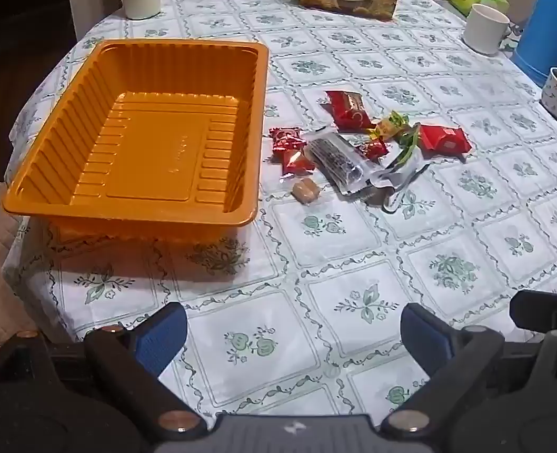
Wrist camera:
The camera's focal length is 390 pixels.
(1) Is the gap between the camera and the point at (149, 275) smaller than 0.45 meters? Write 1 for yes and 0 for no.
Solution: 1
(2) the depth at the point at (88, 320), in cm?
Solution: The depth is 28.3 centimeters.
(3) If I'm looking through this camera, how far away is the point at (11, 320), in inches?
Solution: Somewhere near 22.8 inches.
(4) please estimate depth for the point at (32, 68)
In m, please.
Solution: It's about 1.768 meters away.
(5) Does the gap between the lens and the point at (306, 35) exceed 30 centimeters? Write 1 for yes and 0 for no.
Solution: 1
